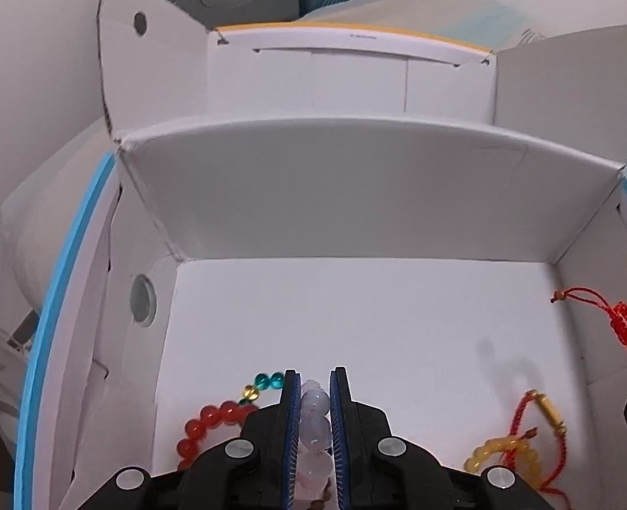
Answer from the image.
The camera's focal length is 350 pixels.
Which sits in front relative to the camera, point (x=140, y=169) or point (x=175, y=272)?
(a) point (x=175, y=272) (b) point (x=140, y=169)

(b)

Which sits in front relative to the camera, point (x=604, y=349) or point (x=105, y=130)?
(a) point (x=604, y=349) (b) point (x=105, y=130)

(a)

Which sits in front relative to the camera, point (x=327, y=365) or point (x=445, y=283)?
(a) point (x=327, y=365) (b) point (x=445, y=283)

(a)

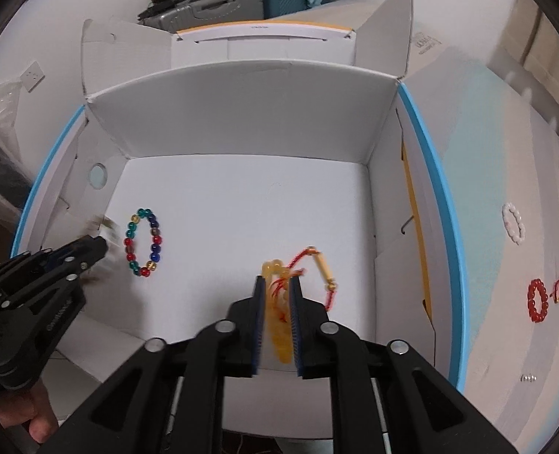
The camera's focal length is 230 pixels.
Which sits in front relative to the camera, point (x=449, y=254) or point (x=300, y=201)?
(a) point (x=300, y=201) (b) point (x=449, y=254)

(b)

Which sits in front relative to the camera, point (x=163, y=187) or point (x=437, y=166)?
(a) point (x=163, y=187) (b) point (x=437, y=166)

(b)

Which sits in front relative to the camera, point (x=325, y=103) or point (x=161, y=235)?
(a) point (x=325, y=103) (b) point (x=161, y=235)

(a)

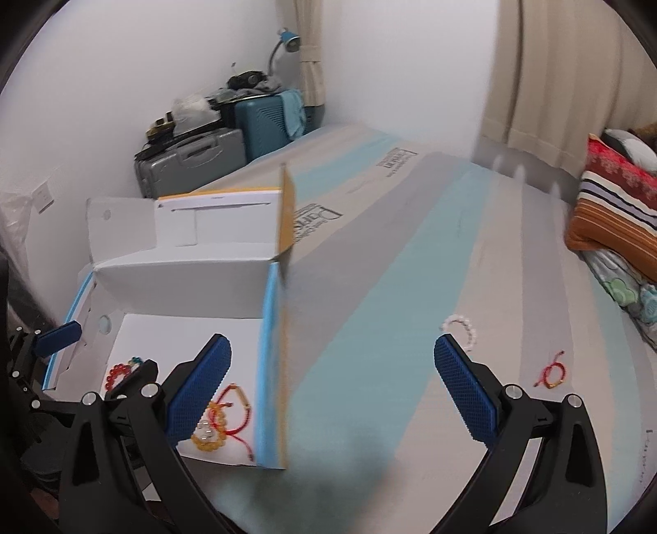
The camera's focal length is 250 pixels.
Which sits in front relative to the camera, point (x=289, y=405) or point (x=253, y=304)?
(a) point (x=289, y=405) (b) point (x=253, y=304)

(a)

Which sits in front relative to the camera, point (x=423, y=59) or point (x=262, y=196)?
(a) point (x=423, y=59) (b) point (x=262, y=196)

(b)

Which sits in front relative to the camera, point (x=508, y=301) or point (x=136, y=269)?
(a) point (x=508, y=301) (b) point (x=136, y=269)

(b)

